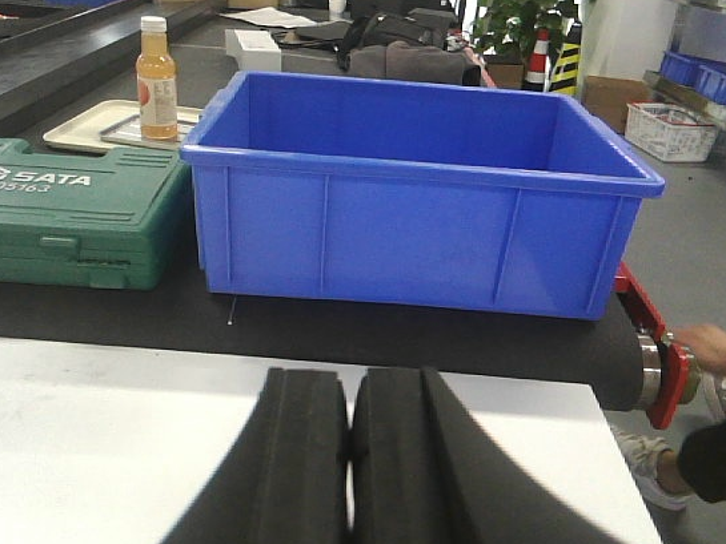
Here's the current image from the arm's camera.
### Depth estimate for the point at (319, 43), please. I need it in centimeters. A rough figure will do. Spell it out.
one hundred ninety-seven centimetres

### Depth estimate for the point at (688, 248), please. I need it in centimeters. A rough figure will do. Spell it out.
two hundred eighty-four centimetres

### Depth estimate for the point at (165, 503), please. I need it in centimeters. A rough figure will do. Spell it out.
fifty-four centimetres

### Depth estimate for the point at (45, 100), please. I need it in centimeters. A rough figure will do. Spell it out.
one hundred nineteen centimetres

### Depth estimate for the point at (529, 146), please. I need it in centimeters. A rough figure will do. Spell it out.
ninety-six centimetres

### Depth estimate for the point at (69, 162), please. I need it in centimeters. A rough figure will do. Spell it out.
eighty-three centimetres

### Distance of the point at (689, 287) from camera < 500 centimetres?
yes

